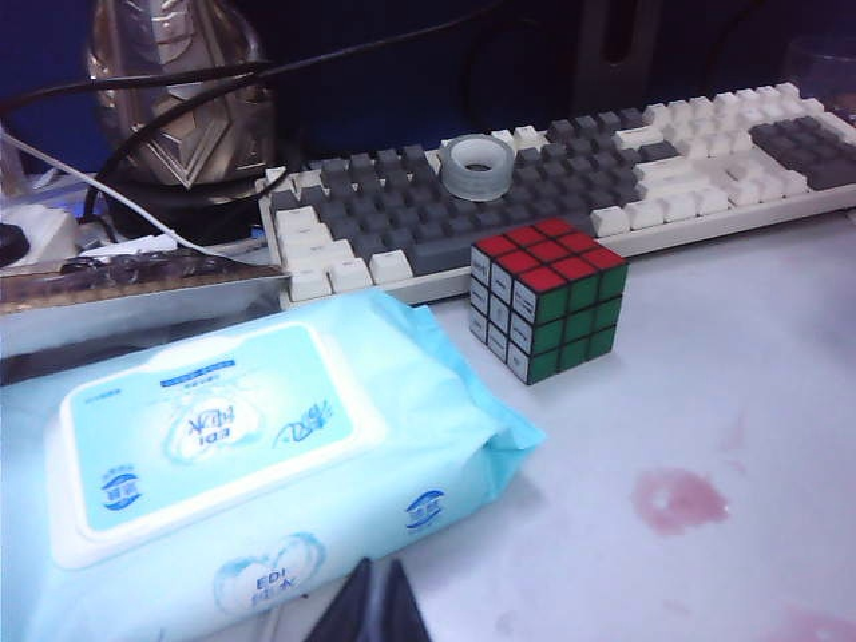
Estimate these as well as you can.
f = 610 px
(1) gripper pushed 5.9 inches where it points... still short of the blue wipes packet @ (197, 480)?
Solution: No
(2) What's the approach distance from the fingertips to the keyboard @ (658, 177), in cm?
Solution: 34.1 centimeters
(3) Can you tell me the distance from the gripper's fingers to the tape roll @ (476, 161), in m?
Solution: 0.350 meters
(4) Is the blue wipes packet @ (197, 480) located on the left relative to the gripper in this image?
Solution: Yes
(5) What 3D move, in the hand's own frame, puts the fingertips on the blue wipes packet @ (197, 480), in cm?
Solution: Left by 7.0 centimeters; down by 6.2 centimeters; forward by 8.3 centimeters
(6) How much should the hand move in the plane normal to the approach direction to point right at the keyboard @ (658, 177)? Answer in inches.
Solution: Right by 6.0 inches; down by 1.3 inches
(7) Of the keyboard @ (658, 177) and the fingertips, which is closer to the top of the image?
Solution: The keyboard @ (658, 177)
